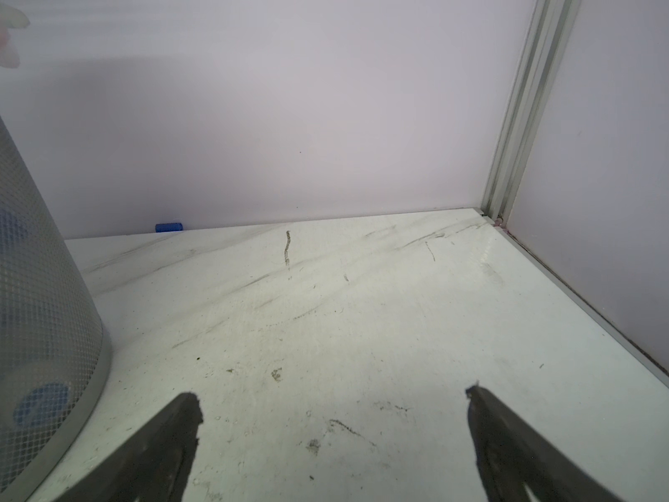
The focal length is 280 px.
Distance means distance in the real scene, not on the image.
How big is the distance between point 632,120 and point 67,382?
0.505 metres

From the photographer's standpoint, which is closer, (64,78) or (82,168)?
(64,78)

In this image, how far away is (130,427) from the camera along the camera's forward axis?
0.189 m

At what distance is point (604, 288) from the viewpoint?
0.315 metres

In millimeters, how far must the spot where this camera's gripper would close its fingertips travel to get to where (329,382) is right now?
126

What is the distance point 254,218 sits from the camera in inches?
16.96

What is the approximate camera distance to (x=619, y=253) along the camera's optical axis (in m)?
0.296

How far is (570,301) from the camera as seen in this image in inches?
10.84

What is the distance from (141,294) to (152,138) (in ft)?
0.627

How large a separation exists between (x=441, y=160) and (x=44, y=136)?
524 mm

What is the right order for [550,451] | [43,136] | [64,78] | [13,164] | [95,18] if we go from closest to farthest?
[550,451] → [13,164] → [95,18] → [64,78] → [43,136]

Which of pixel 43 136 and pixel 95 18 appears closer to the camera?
pixel 95 18

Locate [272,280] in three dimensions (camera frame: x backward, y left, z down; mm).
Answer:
(-306, 68, 29)

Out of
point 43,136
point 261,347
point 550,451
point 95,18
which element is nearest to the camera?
point 550,451

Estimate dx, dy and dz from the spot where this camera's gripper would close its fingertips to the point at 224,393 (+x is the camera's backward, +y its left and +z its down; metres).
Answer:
(-0.112, 0.078, 0.050)

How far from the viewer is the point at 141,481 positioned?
0.228 feet

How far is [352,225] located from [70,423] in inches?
12.52

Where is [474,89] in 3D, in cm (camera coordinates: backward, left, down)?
(-37.1, -18.4, -20.0)

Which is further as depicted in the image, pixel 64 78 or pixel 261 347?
pixel 64 78

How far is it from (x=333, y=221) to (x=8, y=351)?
1.047 ft

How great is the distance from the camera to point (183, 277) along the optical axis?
1.015 ft

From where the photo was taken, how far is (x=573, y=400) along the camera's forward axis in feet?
0.668

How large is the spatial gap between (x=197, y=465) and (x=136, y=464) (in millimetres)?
135

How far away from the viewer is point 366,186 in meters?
0.426

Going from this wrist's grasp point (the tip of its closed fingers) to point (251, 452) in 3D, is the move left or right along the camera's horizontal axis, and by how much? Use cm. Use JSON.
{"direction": "left", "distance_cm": 4.9}

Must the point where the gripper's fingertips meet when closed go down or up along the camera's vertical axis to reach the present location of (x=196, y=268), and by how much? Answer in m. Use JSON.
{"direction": "up", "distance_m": 0.029}

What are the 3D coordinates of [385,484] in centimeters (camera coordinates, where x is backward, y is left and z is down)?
(-16.6, -2.9, 12.5)
